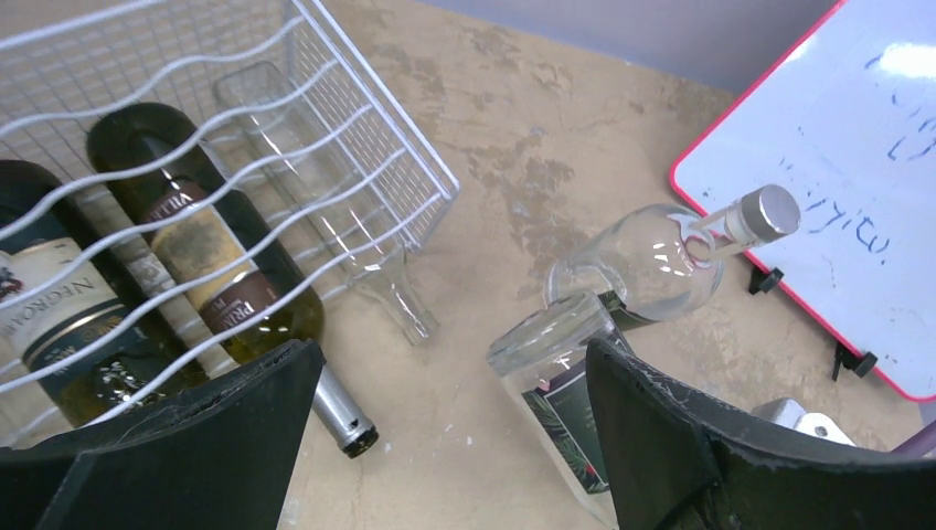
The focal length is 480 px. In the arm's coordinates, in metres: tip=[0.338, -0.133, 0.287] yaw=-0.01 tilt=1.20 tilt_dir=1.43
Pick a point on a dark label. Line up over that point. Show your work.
Dark label: pixel (556, 400)
Spot straight below the gripper: (362, 402)
Offset right in the image ≈ 0.114 m
Offset up in the image ≈ -0.001 m
Image right, in the arm's axes = (cos(yaw), sin(yaw)) = (cos(-0.01), sin(-0.01)) = (1.000, -0.010)
Image up, in the arm's axes = (-sin(yaw), cos(yaw)) = (0.010, 1.000)
Move = offset right × image right + offset up × image up = 0.114 × (1.000, -0.010) + (-0.001) × (0.010, 1.000) = (0.114, -0.002) m
Goal = tip + move = (0.338, -0.133) + (0.114, -0.002) = (0.452, -0.135) m
Distance to move = √(0.114² + (-0.002)²) = 0.114 m
Lined up before the move (within 0.02 m)? 0.114 ≥ 0.02, so no
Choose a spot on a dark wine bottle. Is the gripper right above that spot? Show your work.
Dark wine bottle: pixel (53, 322)
Spot straight below the gripper: (362, 402)
Offset right in the image ≈ -0.186 m
Offset up in the image ≈ 0.036 m
Image right, in the arm's axes = (cos(yaw), sin(yaw)) = (cos(-0.01), sin(-0.01)) = (1.000, -0.010)
Image up, in the arm's axes = (-sin(yaw), cos(yaw)) = (0.010, 1.000)
Move = offset right × image right + offset up × image up = -0.186 × (1.000, -0.010) + 0.036 × (0.010, 1.000) = (-0.186, 0.038) m
Goal = tip + move = (0.338, -0.133) + (-0.186, 0.038) = (0.152, -0.095) m
Distance to move = √((-0.186)² + 0.038²) = 0.190 m
Lined up (within 0.02 m)? 0.190 ≥ 0.02, so no
